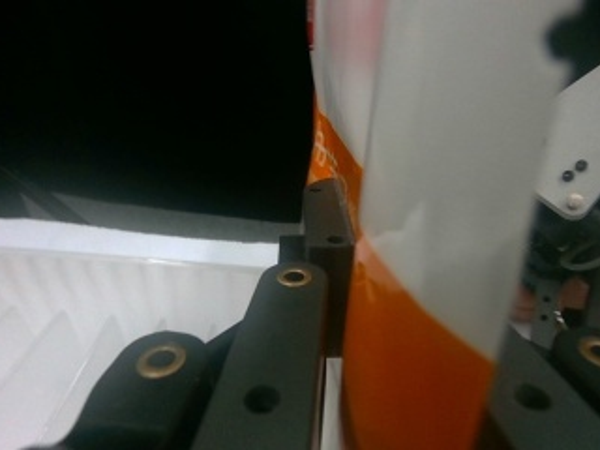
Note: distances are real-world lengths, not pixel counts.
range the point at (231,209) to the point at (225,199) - 1.3 inches
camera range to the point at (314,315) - 2.7 inches
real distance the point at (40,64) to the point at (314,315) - 51.6 inches
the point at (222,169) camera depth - 45.8 inches
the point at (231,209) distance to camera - 48.6 inches
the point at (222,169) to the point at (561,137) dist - 41.0 inches
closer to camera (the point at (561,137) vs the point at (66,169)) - the point at (561,137)
